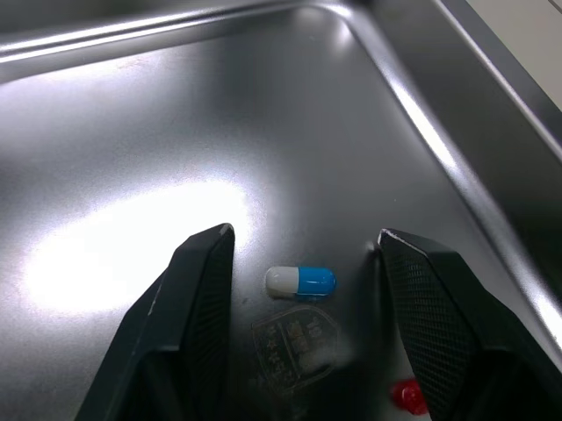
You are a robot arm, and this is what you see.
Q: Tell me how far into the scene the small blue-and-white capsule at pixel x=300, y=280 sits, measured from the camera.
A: 3.8 inches
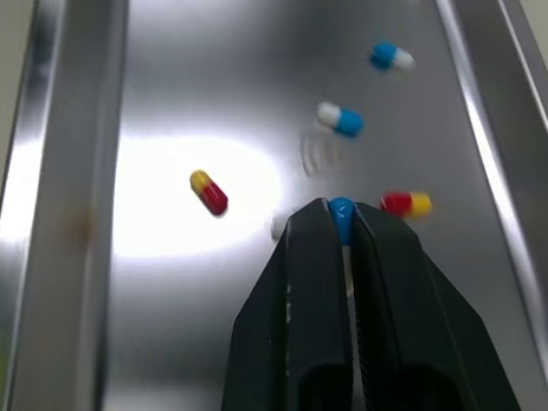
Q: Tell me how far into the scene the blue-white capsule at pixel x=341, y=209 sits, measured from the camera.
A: 3.8 inches
